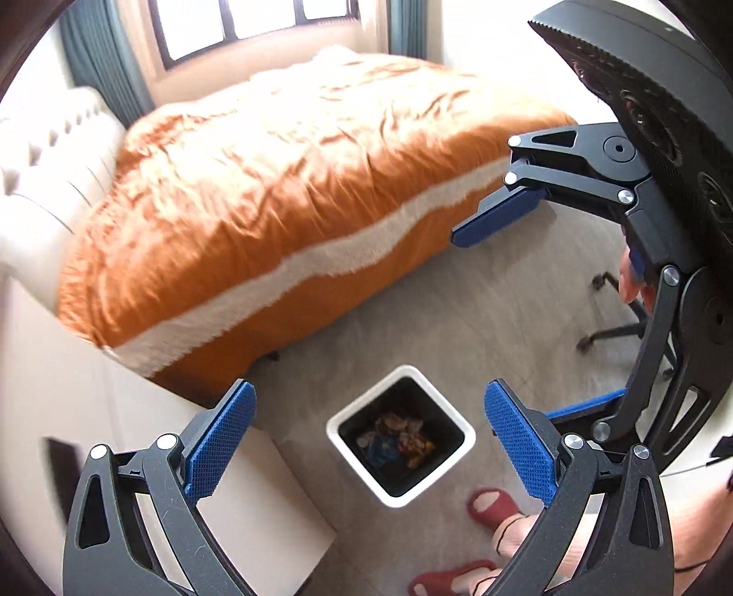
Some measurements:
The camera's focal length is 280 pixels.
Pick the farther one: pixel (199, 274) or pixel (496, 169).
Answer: Pixel (496, 169).
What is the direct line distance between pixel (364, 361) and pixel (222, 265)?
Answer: Approximately 54 centimeters.
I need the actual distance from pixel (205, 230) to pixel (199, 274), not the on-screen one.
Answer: Approximately 8 centimeters.
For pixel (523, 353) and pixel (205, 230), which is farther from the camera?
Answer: Pixel (523, 353).
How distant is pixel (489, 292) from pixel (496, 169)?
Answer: Approximately 44 centimeters.
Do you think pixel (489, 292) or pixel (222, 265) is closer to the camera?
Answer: Pixel (222, 265).
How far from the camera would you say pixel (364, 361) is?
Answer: Approximately 87 centimeters.
